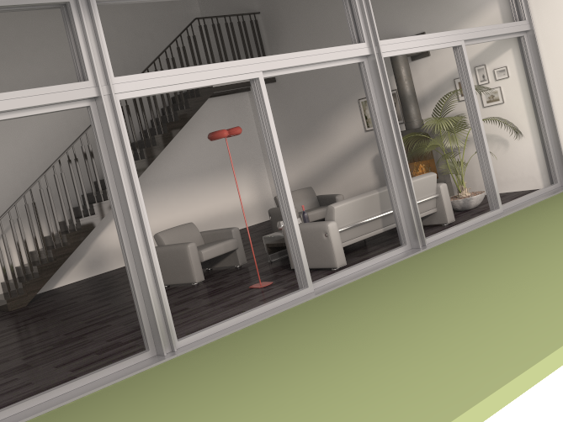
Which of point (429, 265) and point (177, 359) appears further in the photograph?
point (429, 265)

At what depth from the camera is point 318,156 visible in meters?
14.1

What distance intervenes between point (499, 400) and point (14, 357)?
5.46 meters

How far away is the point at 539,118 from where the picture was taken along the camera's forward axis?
10.2 metres

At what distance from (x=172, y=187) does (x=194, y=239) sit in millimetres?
3996

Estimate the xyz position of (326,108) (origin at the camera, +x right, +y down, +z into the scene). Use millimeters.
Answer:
(837, -1897, 13616)

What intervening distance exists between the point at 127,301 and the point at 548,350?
20.7 feet

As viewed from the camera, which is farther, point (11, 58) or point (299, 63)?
point (11, 58)

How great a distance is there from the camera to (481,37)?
9305mm

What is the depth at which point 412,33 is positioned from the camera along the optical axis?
11.7 m

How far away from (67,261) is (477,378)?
9860mm

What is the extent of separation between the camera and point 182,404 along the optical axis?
496 centimetres

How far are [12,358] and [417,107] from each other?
6732 millimetres

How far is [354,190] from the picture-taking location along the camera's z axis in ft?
44.6

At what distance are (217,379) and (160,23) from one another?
11.4 m

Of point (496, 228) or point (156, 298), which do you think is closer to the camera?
point (156, 298)

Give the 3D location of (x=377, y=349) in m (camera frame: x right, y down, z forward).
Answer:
(0.65, 0.93, 5.10)

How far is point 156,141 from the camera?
12.9 metres

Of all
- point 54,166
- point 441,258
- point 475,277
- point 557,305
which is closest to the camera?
point 557,305

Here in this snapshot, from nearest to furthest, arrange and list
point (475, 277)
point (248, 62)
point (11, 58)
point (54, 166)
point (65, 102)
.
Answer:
1. point (65, 102)
2. point (475, 277)
3. point (248, 62)
4. point (54, 166)
5. point (11, 58)

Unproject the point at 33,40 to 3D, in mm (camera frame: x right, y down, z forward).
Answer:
(-4587, -3148, 13694)

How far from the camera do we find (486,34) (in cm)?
935

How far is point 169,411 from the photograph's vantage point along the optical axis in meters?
4.89
